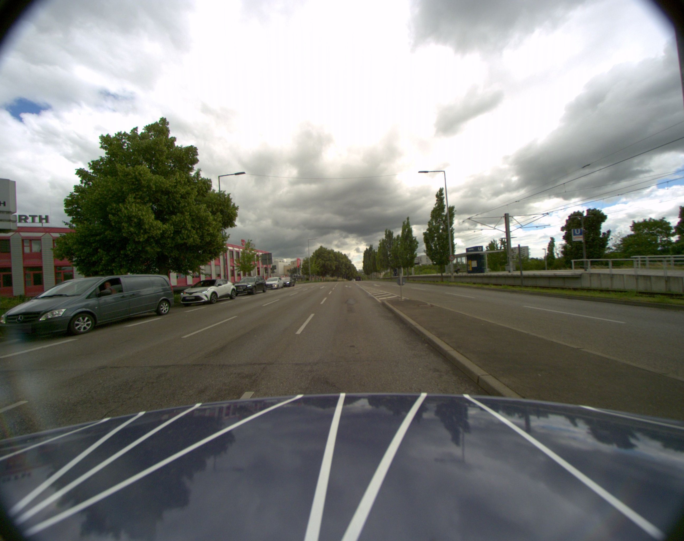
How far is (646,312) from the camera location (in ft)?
25.5

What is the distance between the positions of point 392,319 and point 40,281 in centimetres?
3889

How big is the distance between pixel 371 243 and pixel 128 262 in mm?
65637

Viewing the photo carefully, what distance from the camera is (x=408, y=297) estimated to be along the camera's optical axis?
1452cm

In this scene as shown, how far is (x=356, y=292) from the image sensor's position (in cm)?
1956

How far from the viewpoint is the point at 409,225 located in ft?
121

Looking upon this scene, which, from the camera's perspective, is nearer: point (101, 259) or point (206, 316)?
point (206, 316)

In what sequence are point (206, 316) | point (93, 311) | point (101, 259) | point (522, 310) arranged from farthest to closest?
point (101, 259), point (206, 316), point (522, 310), point (93, 311)

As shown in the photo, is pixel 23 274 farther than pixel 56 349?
Yes

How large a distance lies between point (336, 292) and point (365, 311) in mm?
10492

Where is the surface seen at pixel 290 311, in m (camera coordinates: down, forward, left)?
(1.70, 10.62, 2.31)

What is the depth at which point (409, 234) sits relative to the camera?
3660 cm

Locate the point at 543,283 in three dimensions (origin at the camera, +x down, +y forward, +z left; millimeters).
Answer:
(819, 19825, -16520)

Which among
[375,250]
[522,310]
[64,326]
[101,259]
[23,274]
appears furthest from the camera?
[375,250]

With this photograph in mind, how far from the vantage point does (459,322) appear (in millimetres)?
6937

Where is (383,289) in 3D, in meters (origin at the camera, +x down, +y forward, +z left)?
(1.48, 22.20, -3.74)

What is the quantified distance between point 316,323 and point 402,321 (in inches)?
110

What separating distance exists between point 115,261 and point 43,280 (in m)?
24.3

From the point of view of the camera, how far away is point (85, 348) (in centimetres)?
613

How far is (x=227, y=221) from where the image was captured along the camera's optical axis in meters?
18.1

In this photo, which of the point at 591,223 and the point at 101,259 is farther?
the point at 591,223

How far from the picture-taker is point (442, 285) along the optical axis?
23.1 metres

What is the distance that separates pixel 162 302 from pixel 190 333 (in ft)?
16.0
